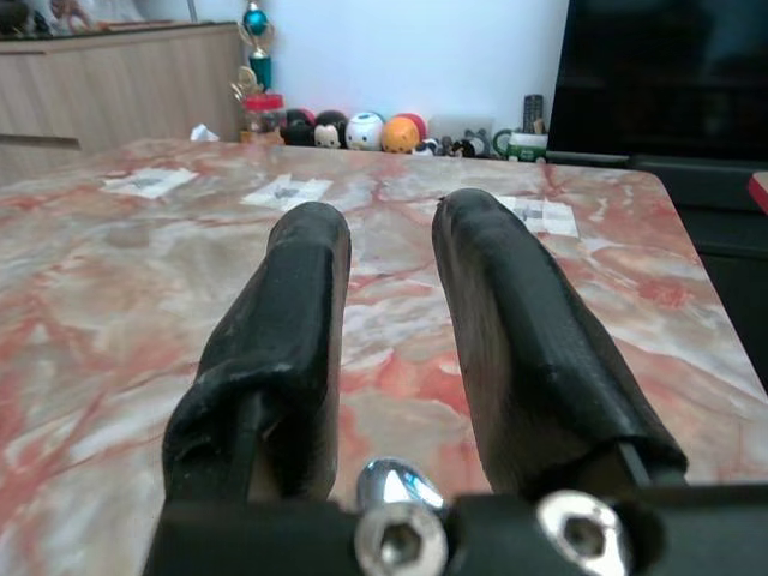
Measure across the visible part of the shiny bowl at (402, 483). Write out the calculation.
Physical size: about 3.9 cm
Opposite edges: (356, 485), (432, 483)
Size in the image = sqrt((432 - 356)^2 + (485 - 483)^2) = 76 px
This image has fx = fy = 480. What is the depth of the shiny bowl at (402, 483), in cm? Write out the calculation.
Distance = focal length * physical size / size in the image = 480 * 3.9 / 76 = 24.6 cm
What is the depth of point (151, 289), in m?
0.431
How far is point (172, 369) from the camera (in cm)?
33.6
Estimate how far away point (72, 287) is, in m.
0.436
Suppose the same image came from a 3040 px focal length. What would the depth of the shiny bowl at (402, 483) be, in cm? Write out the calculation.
Distance = focal length * physical size / size in the image = 3040 * 3.9 / 76 = 156.0 cm
